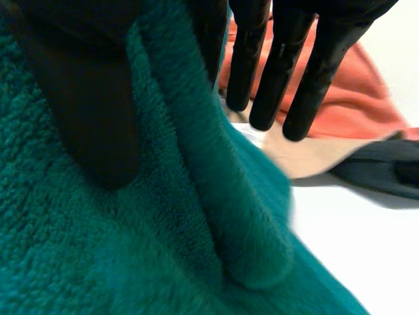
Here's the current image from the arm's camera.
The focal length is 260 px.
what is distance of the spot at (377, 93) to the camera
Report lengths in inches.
Maybe 17.6 in.
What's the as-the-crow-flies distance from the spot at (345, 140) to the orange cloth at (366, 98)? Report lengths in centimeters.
13.8 cm or so.
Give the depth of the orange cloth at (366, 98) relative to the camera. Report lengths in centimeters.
Close to 43.3 cm.
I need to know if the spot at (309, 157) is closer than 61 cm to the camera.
yes
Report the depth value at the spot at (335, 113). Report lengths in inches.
Depth: 15.9 in.
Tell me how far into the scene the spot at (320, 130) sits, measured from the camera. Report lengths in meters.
About 0.394 m.
